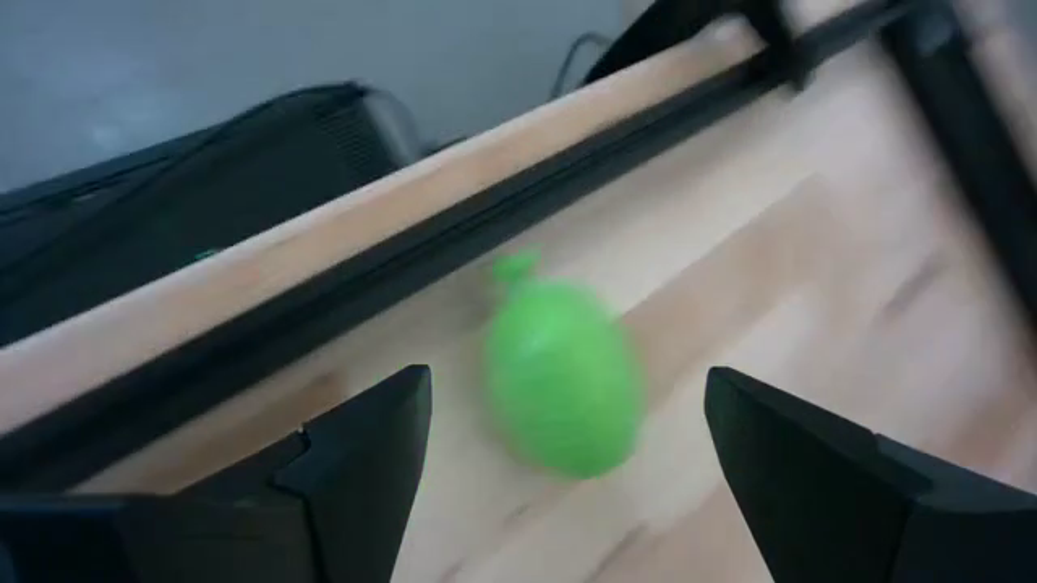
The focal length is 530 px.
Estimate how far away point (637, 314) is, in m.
0.227
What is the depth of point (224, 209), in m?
0.446
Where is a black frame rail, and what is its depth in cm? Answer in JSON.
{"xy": [88, 434], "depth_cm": 13.3}
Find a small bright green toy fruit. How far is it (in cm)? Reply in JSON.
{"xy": [563, 378], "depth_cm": 16.3}
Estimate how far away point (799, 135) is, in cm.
29.1
